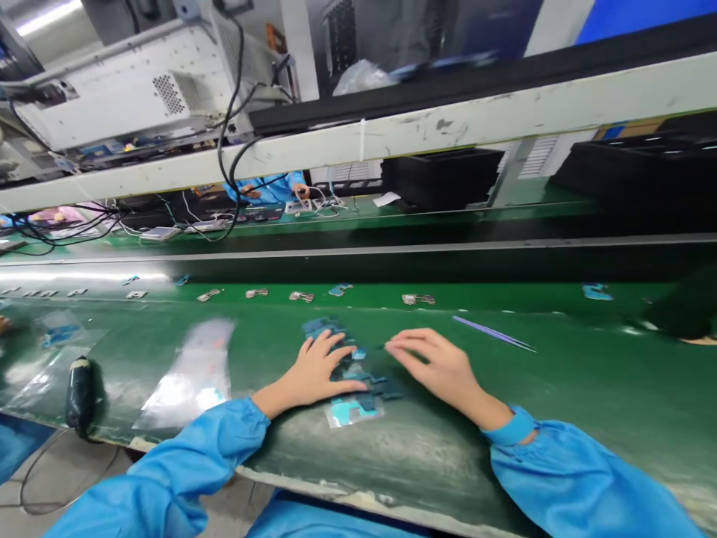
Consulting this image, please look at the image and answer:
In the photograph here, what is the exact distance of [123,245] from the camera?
3.863 feet

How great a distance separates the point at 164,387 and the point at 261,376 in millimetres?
202

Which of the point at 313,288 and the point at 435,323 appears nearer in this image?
the point at 435,323

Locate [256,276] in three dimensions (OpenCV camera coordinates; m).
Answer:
(-0.342, 0.032, 0.748)

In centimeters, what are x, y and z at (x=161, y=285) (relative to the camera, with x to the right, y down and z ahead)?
(-70.0, 7.5, 69.9)

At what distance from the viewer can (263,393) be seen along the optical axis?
0.353 metres

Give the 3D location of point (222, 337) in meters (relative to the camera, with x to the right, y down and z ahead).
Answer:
(-0.318, 0.215, 0.495)

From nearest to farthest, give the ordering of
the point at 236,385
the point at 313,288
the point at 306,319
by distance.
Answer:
the point at 236,385, the point at 306,319, the point at 313,288

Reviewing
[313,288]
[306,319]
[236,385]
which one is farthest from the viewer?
[313,288]

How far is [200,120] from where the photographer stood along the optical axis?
36.7 cm

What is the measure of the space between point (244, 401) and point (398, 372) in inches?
10.57

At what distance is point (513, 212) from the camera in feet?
3.767

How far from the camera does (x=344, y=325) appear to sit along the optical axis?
1.742ft

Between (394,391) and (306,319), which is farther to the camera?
(306,319)

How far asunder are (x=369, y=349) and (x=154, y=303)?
26.15 inches

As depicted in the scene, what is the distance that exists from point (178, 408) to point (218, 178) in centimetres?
52.7

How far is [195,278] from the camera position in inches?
28.75

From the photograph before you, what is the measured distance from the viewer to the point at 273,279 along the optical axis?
74.6 cm

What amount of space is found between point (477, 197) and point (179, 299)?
3.862ft

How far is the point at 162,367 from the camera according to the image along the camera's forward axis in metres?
0.417

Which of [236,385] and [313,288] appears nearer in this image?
[236,385]

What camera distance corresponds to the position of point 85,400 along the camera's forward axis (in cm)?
32.7

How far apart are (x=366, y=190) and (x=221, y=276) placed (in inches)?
43.41
